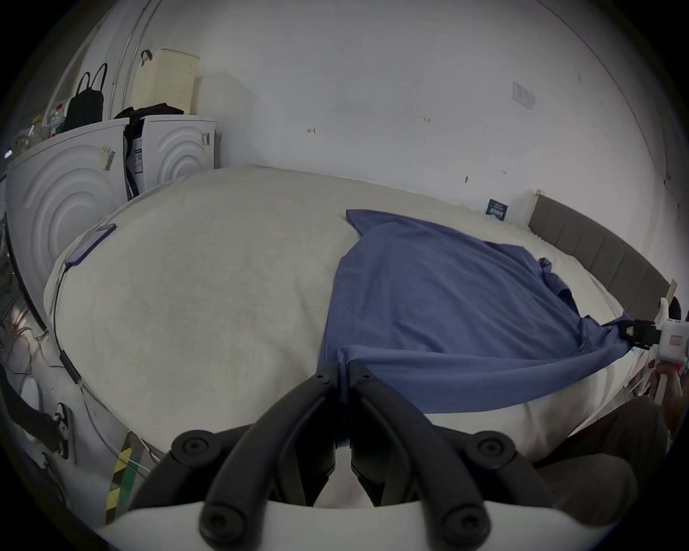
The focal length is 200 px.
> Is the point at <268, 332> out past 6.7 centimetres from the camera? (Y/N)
Y
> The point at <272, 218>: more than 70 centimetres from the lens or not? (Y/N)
N
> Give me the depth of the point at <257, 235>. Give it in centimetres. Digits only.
30.1
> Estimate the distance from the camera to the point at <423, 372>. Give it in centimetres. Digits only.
13.6
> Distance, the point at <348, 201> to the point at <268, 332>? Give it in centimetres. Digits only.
45.7
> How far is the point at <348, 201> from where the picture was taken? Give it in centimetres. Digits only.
53.6
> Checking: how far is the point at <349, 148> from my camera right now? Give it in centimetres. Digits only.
102.8
